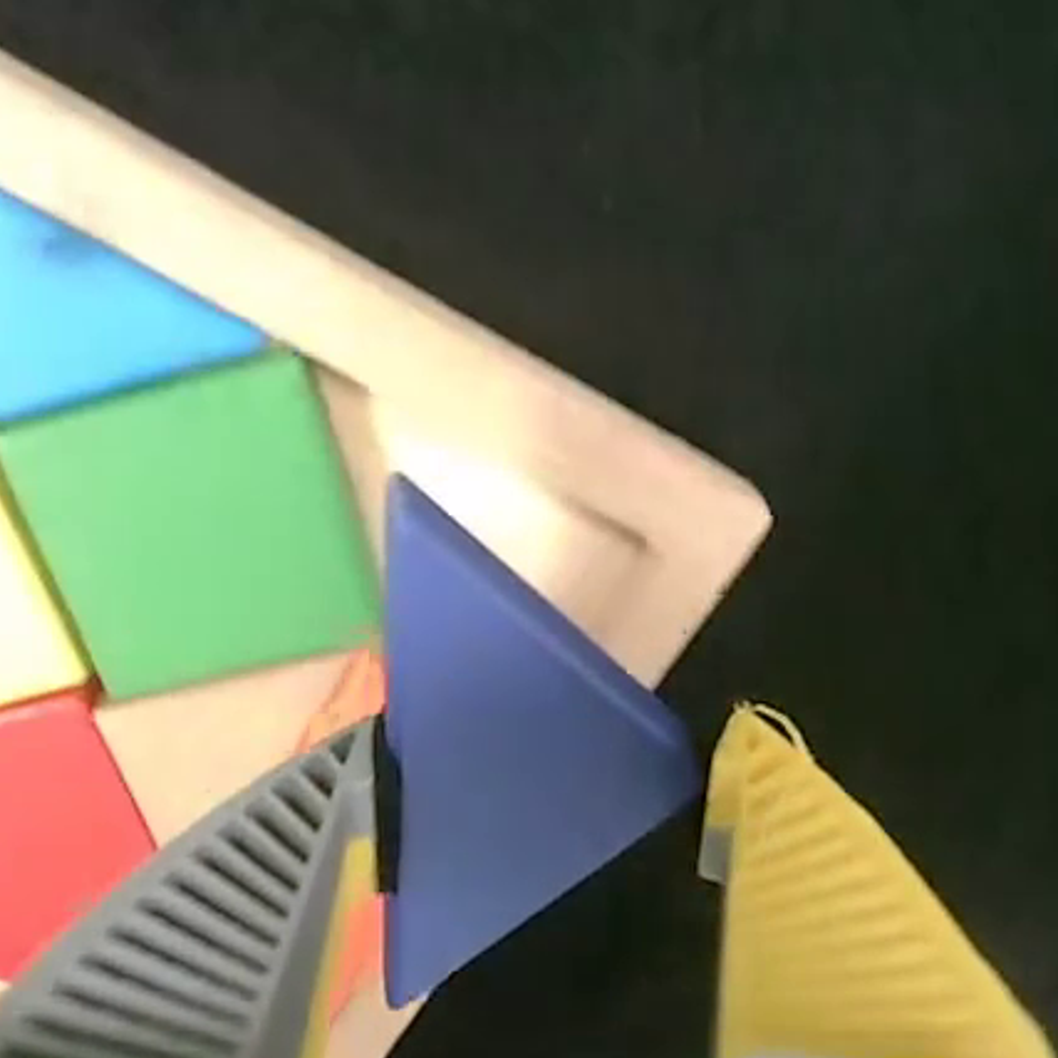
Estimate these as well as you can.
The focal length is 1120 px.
1. Work out how far the green square is from the camera's viewpoint.
A. 3 cm
B. 6 cm
C. 26 cm
D. 13 cm
D
2. From this photo, how wide is the green square?
A. 4 cm
B. 2 cm
A
3. Estimate depth: the light blue triangle near (6, 276).
A. 12 cm
B. 6 cm
A
4. What is the Euclidean distance between the light blue triangle near (6, 276) and the dark blue triangle near (501, 729)?
A. 13 cm
B. 25 cm
C. 7 cm
D. 47 cm
C
